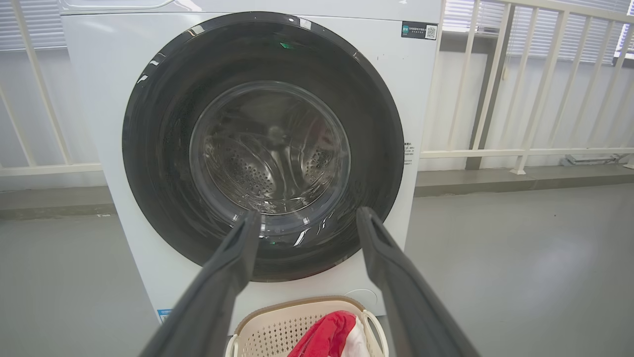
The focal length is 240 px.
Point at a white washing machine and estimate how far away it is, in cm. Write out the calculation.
Location: (254, 98)
Edge pixels: (102, 164), (416, 164)
Apparent span = 416 - 102 = 314 px
Real span ≈ 58.6 cm
Depth = focal length · real span / apparent span = 240 · 58.6 / 314 = 44.8 cm
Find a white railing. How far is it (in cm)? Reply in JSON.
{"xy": [505, 147], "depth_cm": 159.6}
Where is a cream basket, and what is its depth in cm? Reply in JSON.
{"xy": [271, 330], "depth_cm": 54.9}
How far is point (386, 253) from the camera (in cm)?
7.6
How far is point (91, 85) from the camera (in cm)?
36.6
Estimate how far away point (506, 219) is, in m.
1.149
